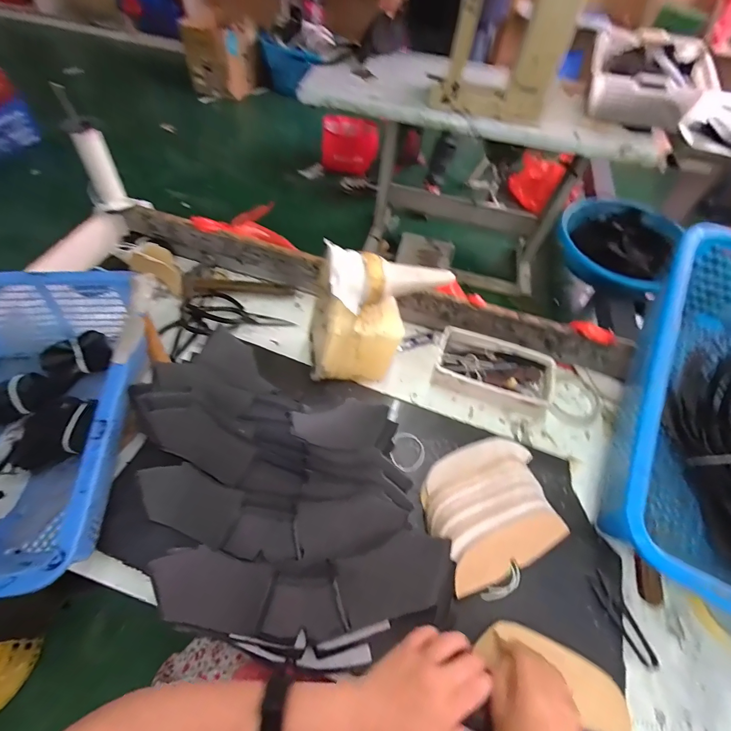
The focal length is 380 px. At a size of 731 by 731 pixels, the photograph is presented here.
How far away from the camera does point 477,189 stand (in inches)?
87.95

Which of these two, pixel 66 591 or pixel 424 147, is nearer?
pixel 66 591

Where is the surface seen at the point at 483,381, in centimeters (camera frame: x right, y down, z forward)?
(19.4, 2.6, 62.5)

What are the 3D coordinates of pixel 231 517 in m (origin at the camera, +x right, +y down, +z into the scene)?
(-0.162, 0.184, 0.461)

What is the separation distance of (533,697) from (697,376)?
0.45m

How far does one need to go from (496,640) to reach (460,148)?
222.4 cm

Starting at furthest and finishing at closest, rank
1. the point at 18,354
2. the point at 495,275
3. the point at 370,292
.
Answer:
the point at 495,275 → the point at 18,354 → the point at 370,292

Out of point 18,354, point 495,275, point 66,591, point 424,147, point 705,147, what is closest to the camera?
point 18,354

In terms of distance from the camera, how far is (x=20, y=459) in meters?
0.49

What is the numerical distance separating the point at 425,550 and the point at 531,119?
4.539 feet

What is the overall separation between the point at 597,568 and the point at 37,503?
70.5 centimetres

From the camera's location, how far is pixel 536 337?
667 mm

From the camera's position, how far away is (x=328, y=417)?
519mm

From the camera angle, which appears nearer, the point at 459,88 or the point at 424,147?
the point at 459,88

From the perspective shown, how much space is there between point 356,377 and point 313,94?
3.782 feet

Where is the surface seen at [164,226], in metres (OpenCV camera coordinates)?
(-0.388, -0.268, 0.734)

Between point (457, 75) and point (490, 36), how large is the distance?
0.58 m

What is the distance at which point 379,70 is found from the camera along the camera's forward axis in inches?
54.81

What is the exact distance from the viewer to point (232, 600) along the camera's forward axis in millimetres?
449

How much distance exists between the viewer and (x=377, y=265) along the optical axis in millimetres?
499

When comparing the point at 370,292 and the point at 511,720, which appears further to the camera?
the point at 370,292

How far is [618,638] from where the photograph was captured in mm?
444

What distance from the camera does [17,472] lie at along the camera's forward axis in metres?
0.48
